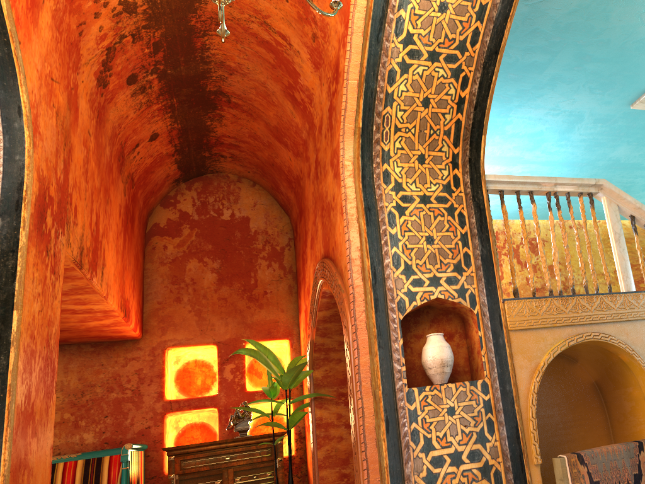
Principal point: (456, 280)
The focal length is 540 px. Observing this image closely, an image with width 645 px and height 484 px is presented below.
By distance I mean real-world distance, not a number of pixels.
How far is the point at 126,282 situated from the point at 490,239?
4516 mm

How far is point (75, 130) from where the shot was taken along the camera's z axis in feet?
14.3

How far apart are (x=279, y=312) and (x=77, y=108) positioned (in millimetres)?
4096

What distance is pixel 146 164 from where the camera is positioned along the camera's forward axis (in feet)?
22.2

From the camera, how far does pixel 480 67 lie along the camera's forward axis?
4.27 m

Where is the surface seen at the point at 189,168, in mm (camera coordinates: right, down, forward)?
(-3827, -1622, 7779)

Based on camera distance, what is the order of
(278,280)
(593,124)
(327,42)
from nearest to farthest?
(327,42) < (593,124) < (278,280)

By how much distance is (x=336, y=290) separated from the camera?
15.6 feet

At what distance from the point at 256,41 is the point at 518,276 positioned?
576 cm

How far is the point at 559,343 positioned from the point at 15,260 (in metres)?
3.78

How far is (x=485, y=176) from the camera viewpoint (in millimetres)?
4647

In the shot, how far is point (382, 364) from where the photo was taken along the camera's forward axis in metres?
3.86

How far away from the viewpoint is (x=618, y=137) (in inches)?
285

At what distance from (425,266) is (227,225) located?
200 inches

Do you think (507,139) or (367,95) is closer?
(367,95)

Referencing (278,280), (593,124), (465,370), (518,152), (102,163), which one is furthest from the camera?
(278,280)

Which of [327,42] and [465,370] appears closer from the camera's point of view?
[465,370]

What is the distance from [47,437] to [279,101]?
4.14m

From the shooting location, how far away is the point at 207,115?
6.80m

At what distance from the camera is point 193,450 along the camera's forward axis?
21.6ft

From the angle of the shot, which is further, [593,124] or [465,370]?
[593,124]

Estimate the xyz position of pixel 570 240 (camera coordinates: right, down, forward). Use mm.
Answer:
(2256, -767, 10274)

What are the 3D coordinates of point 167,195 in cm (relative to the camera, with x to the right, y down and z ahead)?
(-420, -126, 790)
